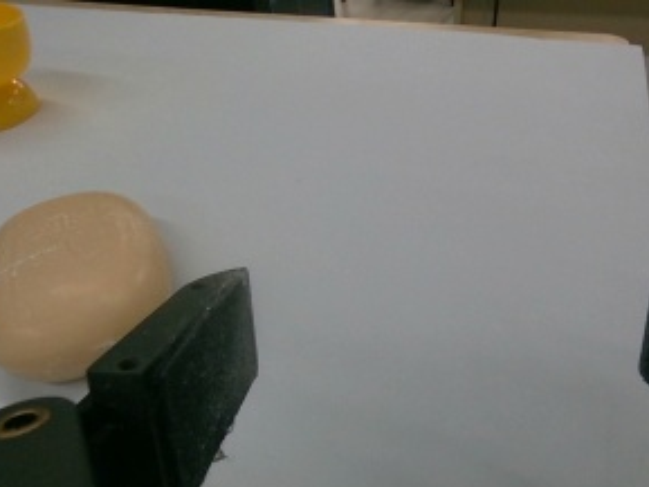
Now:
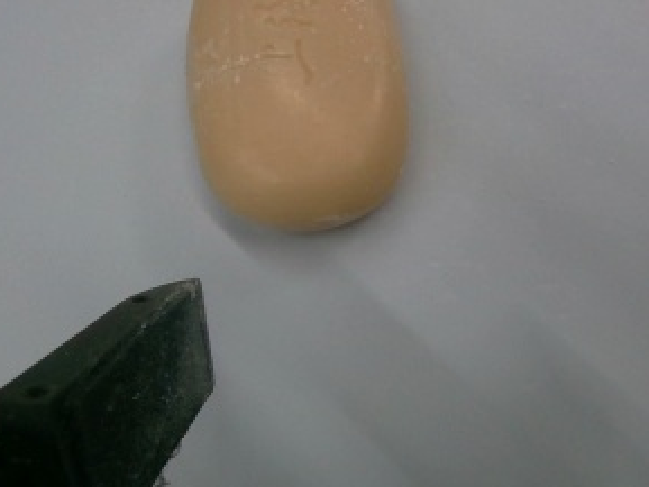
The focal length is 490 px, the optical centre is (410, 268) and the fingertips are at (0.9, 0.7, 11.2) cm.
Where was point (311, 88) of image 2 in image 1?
[76, 261]
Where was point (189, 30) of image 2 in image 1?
out of view
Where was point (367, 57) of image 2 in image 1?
[123, 236]
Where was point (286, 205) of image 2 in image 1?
[58, 345]
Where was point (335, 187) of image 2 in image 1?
[102, 319]
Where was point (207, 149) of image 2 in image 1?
out of view
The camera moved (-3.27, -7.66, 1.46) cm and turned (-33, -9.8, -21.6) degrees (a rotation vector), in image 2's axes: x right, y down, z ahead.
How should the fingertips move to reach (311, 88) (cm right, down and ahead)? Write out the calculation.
In image 1: (76, 261)
Lens distortion: small
Without the rotation = (76, 261) rotated by (33, 9.8, 21.6) degrees = (204, -177)
Disparity in y = -177 − 88 = -265 px
Pixels from centre = -177 − 268 = -445 px
Depth = (focal length × move down − pixels from centre × move ahead) / disparity = (490 × (-7.66) − (-445) × 1.46) / (-265) = (-3753.4 − (-649.7)) / (-265) = -3103.7 / (-265) = 11.7 cm
Right of the camera = (x − centre x) × depth / focal length = (311 − 410) × 11.7 / 490 = -2.4 cm
Down from the camera = (y − centre y) × depth / focal length = (88 − 268) × 11.7 / 490 = -4.3 cm
From the fingertips = (right, down, depth) − fingertips = (-2.4, -4.3, 11.7) − (0.9, 0.7, 11.2) = (-3.3, -5.0, 0.5) cm
Between the fingers? no
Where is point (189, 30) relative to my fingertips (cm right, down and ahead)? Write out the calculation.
In image 1: out of view, so can't triangulate
Depth ≈ 12.7 cm
Right of the camera = (x − centre x) × depth / focal length = (189 − 410) × 12.7 / 490 = -5.7 cm
Down from the camera = (y − centre y) × depth / focal length = (30 − 268) × 12.7 / 490 = -6.2 cm
From the fingertips = (right, down, depth) − fingertips = (-5.7, -6.2, 12.7) − (0.9, 0.7, 11.2) = (-6.6, -6.9, 1.5) cm
Between the fingers? no
